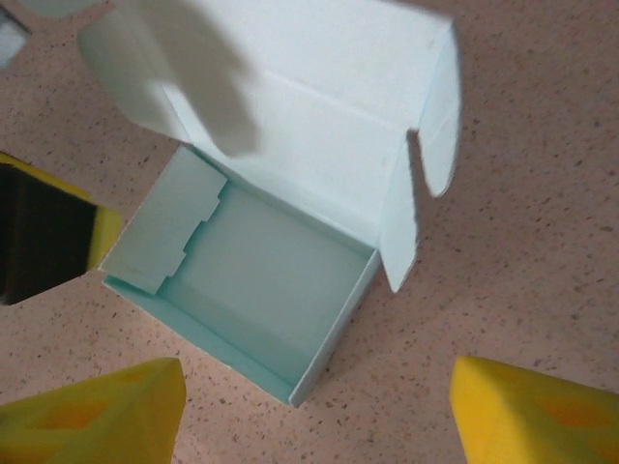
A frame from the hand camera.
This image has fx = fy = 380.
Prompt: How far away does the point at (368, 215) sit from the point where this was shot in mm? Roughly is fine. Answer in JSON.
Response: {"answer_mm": 207}

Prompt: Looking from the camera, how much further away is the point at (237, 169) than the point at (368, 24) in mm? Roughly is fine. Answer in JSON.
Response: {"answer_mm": 139}

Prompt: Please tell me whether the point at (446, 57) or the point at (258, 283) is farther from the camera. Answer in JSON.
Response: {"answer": "point at (258, 283)"}

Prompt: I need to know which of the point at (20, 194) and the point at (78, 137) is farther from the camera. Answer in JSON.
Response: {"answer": "point at (78, 137)"}

